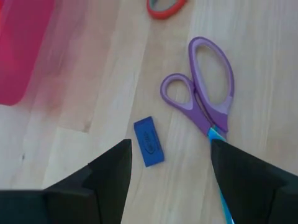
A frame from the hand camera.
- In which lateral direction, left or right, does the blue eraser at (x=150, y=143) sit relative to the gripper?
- left
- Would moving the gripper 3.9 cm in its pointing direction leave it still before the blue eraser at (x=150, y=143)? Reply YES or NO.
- YES
